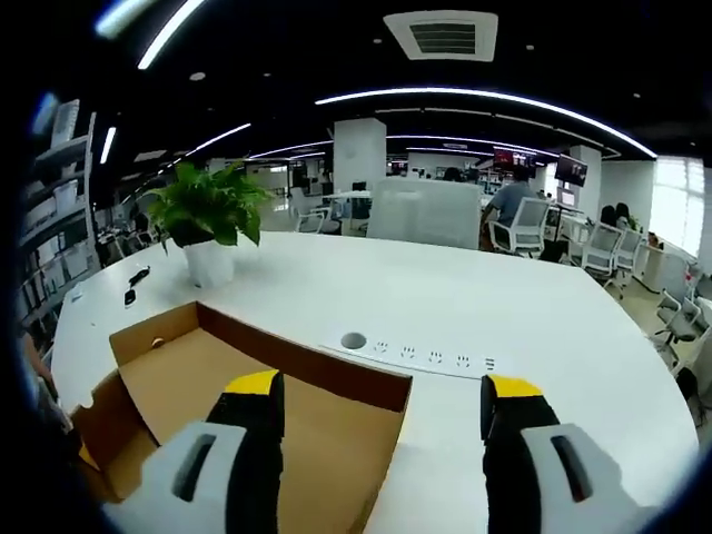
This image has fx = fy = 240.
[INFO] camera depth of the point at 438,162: 4.614 m.
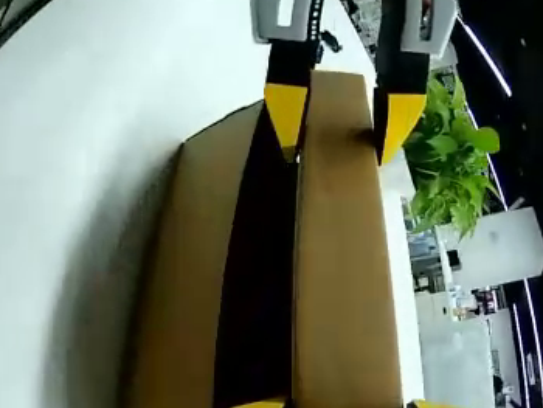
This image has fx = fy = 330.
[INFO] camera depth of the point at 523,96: 3.355 m.
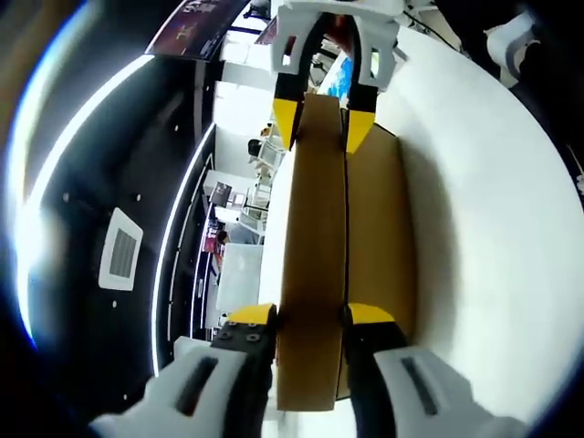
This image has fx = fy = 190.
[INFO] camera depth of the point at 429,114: 0.171 m.
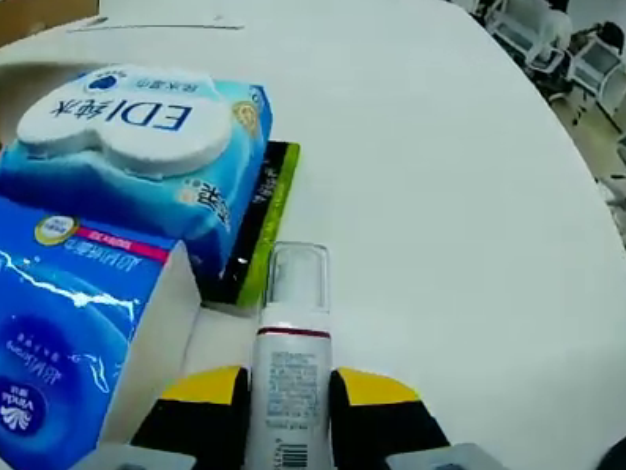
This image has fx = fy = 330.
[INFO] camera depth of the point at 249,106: 0.155 m.
